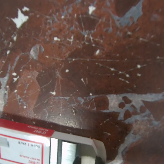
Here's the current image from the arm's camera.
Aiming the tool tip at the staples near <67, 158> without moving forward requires 1.5 centimetres left and 0.2 centimetres up.
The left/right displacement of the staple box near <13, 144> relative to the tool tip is 6.3 centimetres left.
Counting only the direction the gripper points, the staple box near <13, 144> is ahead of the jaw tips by 1.1 centimetres.
